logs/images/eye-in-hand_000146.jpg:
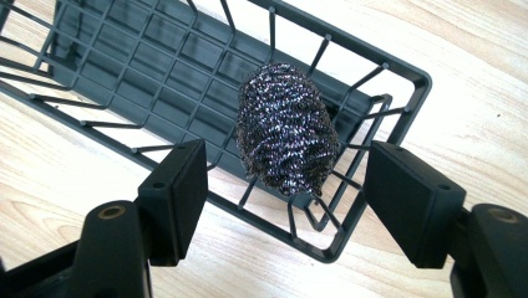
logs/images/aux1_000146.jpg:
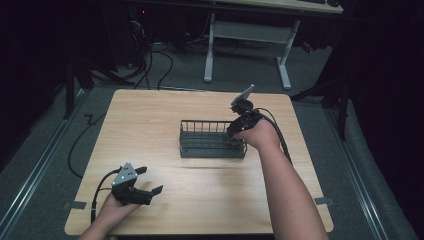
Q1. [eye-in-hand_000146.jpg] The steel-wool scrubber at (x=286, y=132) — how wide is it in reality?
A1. roughly 1.9 inches

